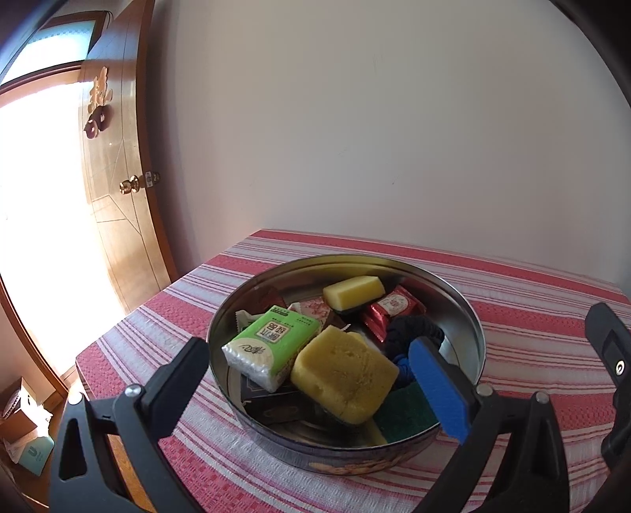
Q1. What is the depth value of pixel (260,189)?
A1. 623 mm

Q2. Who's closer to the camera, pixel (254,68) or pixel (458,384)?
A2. pixel (458,384)

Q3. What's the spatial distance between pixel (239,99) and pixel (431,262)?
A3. 621 mm

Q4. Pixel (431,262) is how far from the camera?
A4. 433 mm

